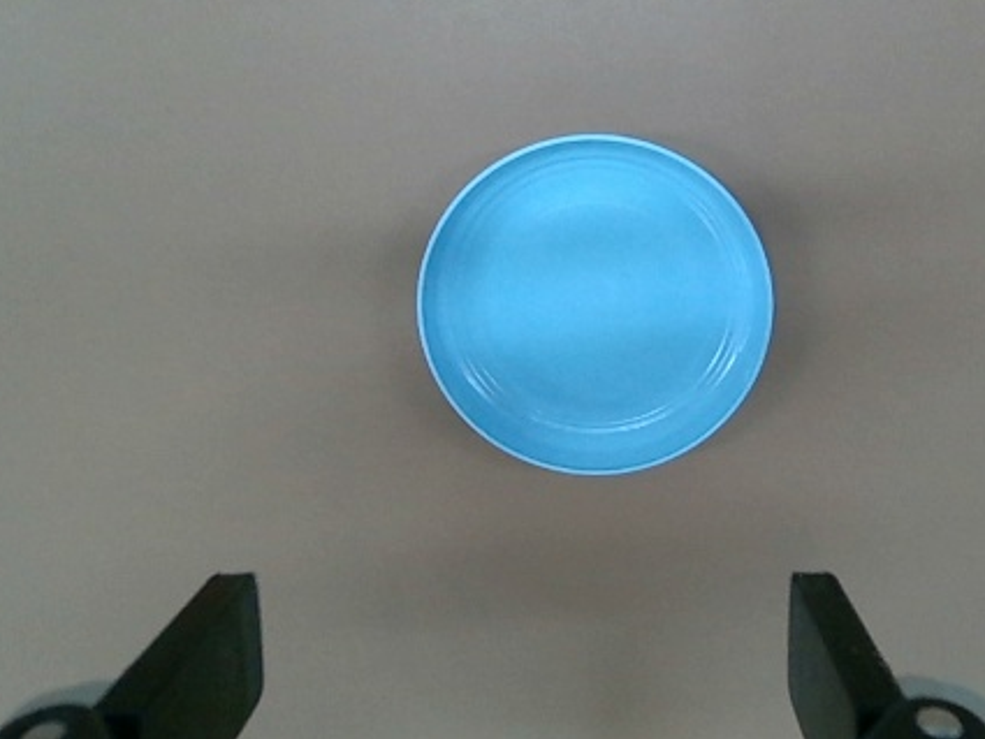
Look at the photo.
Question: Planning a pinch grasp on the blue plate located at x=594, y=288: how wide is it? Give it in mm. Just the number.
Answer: 196

